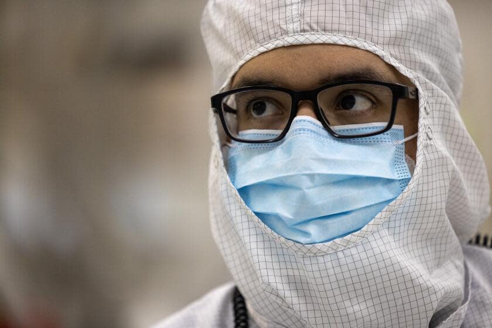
What is the real-world size of the black-framed eyeglasses at <326, 101> at its longest? A rough figure will do. Write numbers in words.
=> Fourteen centimetres
How far is the black-framed eyeglasses at <326, 101> from the blue surgical face mask at <319, 179>? A rough figure will do. Write numbers in words.
=> Six centimetres
